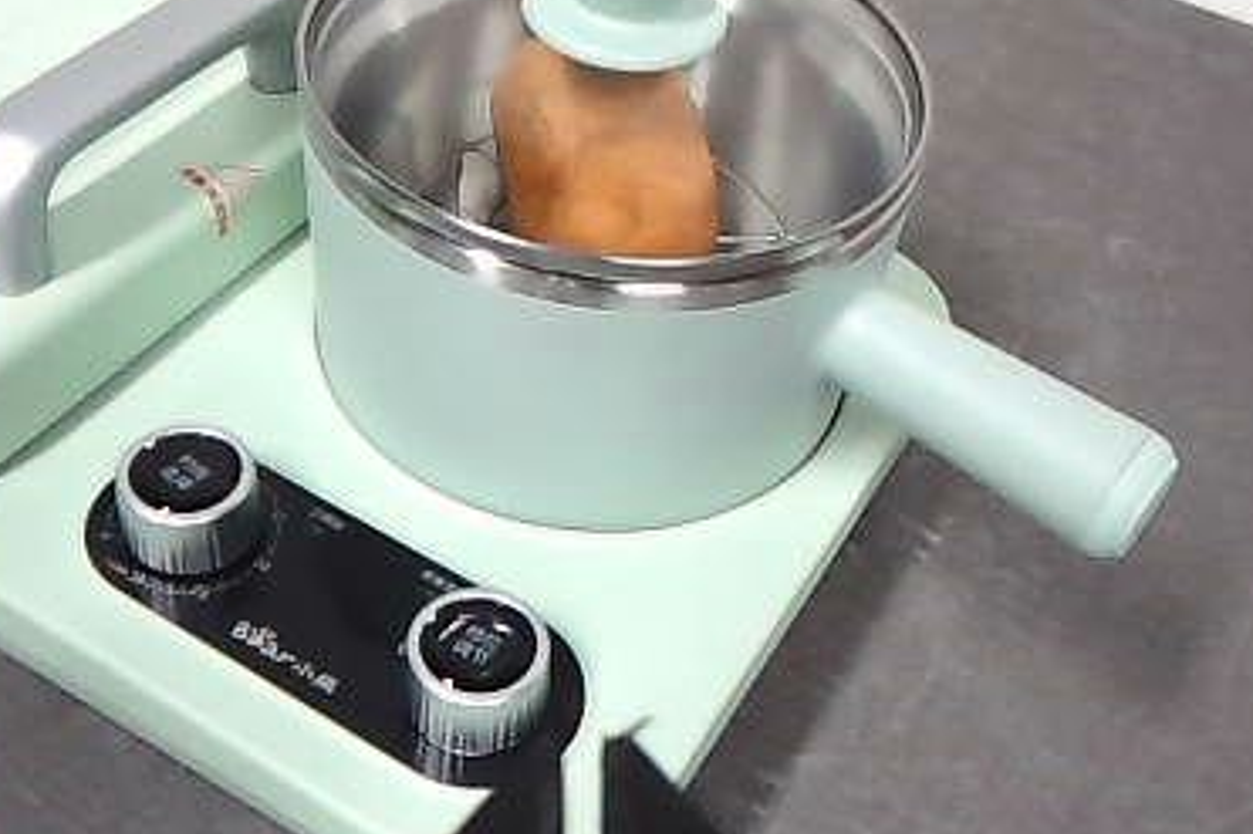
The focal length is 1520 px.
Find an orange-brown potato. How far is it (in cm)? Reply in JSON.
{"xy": [602, 146], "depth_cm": 37.2}
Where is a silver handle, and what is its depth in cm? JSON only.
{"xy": [244, 8], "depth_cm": 41.2}
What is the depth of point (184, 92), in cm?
42.0
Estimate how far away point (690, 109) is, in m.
0.384
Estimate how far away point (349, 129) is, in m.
0.384
